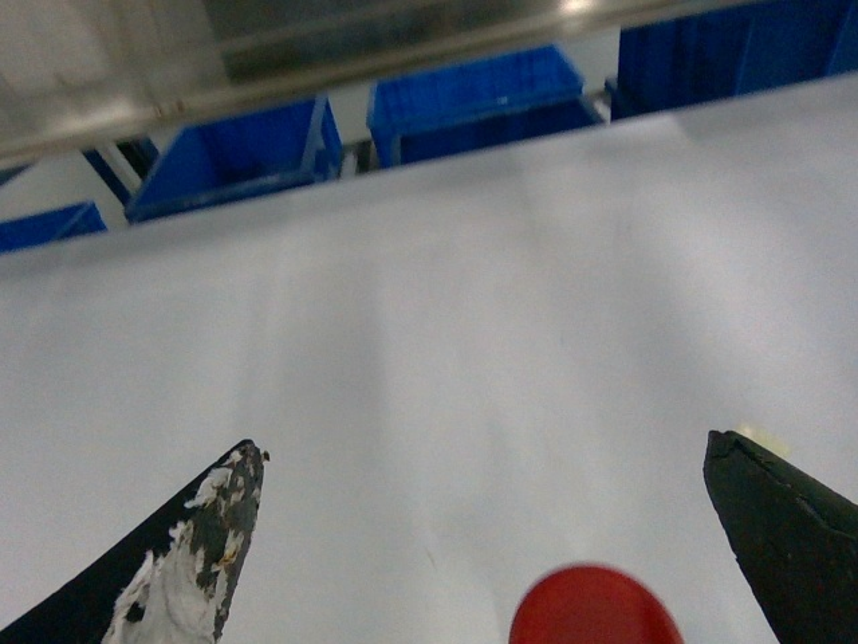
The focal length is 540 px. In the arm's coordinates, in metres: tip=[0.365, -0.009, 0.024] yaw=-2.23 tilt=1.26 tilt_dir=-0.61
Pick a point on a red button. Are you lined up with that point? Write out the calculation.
Red button: pixel (567, 611)
Going straight down, the gripper lands at: (528, 622)
Gap right in the picture ~ 0.010 m
Gap up in the picture ~ -0.018 m (measured parallel to the ground, though from here the point appears above the landing spot)
Picture right, in the arm's axes = (cos(yaw), sin(yaw)) = (cos(-2.23), sin(-2.23)) = (-0.612, -0.790)
Picture up, in the arm's axes = (-sin(yaw), cos(yaw)) = (0.790, -0.612)
Move = gap right * picture right + gap up * picture up = 0.010 * (-0.612, -0.790) + (-0.018) * (0.790, -0.612) = (-0.020, 0.003) m
New position = tip + move = (0.365, -0.009) + (-0.020, 0.003) = (0.345, -0.006) m
Length of the move = sqrt((-0.020)**2 + 0.003**2) = 0.02022 m
Lined up (within 0.02 m)? 0.02022 >= 0.02, so no
